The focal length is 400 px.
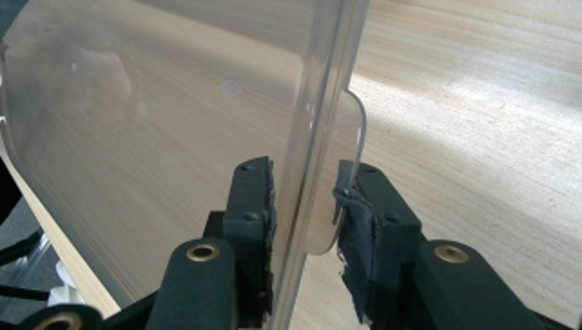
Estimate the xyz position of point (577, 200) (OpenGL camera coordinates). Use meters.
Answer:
(0.092, -0.011, -0.130)

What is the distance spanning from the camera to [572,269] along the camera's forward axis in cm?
12.4

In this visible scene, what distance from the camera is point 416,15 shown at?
18.3 centimetres

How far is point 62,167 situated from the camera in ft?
0.882

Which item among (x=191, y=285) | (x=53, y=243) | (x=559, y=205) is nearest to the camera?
(x=191, y=285)

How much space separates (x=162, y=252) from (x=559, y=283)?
169mm

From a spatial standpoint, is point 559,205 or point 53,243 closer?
point 559,205

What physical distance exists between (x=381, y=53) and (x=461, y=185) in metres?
0.072

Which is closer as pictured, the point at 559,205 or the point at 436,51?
the point at 559,205

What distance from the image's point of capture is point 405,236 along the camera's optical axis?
73 millimetres

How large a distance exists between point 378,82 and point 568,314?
0.359ft

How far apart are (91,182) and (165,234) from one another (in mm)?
84

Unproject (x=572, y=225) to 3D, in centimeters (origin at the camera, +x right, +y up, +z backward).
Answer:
(8.9, -1.9, -12.8)

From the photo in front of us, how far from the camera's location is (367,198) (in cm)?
8.4

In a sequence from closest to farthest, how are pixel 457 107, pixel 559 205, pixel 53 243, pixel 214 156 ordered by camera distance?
pixel 559 205 → pixel 457 107 → pixel 214 156 → pixel 53 243

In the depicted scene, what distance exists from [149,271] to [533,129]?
0.599ft

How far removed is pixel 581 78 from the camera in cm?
14.2

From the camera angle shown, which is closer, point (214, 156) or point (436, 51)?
point (436, 51)

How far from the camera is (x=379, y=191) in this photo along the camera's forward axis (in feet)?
0.281

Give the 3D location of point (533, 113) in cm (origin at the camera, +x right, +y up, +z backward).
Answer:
(8.7, 1.9, -14.5)

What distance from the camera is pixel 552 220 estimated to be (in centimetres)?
13.1

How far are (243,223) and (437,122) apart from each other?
114 millimetres

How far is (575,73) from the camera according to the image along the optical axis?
14.3 cm
